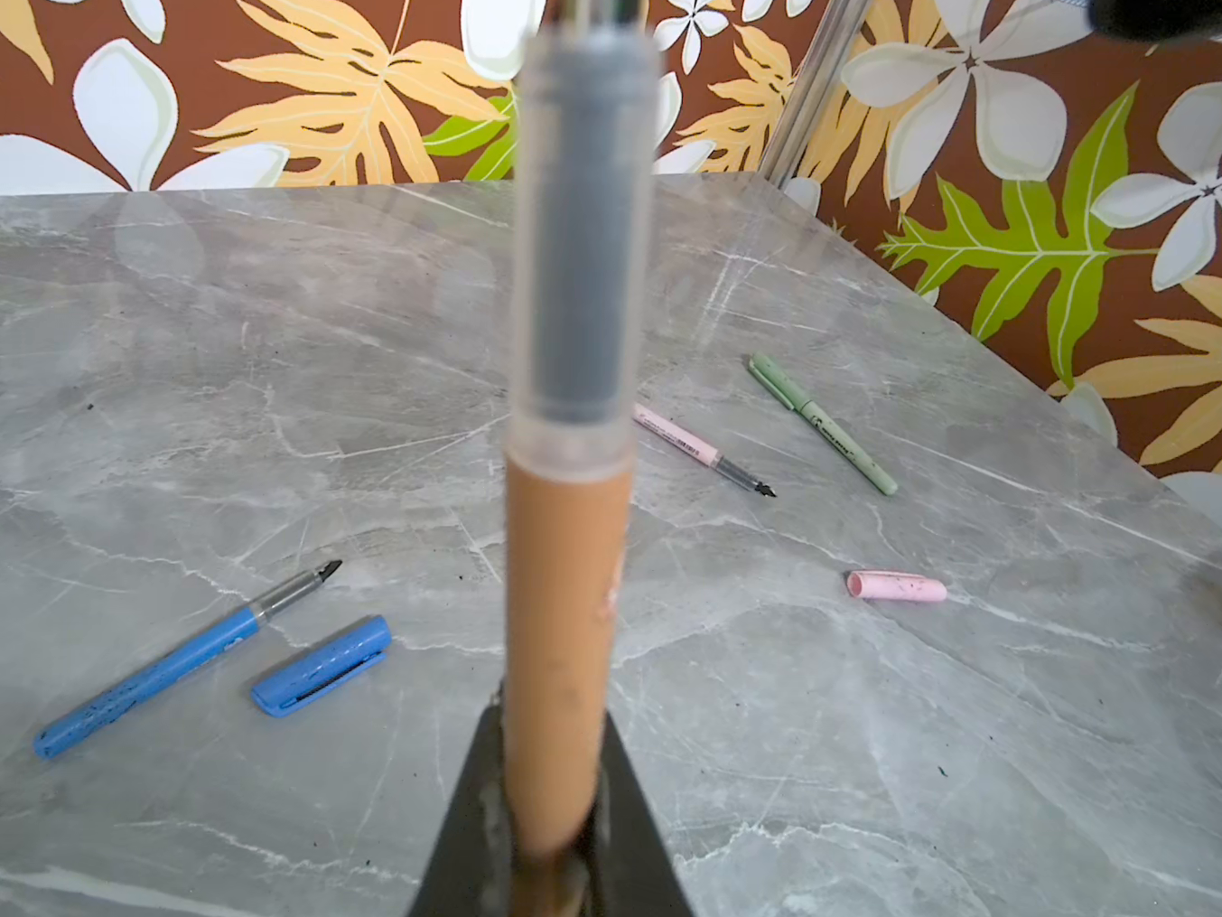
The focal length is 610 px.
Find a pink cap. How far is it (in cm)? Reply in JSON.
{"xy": [867, 582], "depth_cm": 35.1}
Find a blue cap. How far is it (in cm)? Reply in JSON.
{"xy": [349, 653], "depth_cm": 26.3}
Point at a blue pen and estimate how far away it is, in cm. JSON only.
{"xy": [235, 627], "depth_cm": 26.3}
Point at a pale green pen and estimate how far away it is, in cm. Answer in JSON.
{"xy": [765, 368], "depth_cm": 47.9}
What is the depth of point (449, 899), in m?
0.06
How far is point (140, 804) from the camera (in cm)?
22.2
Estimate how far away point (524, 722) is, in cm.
6.4
